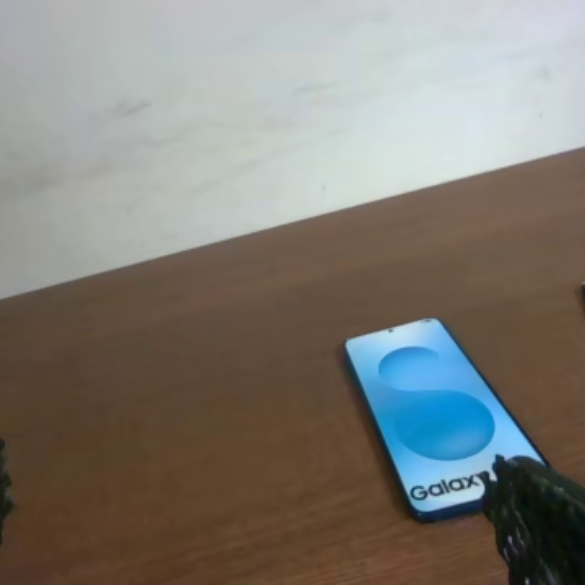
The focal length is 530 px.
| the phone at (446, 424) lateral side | right |
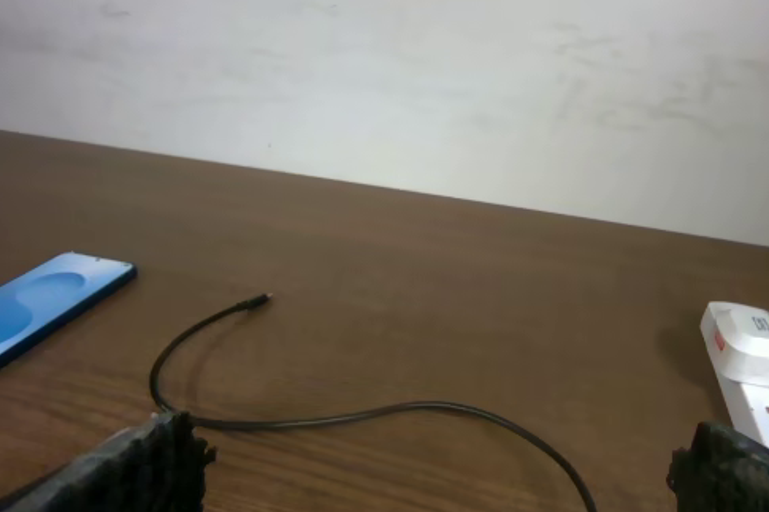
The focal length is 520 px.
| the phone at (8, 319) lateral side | left |
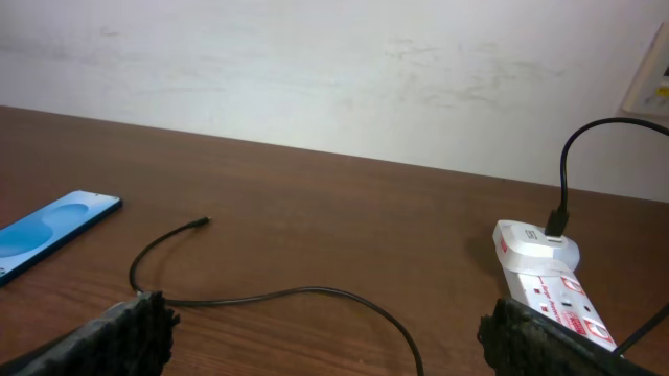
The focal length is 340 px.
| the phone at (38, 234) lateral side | left |
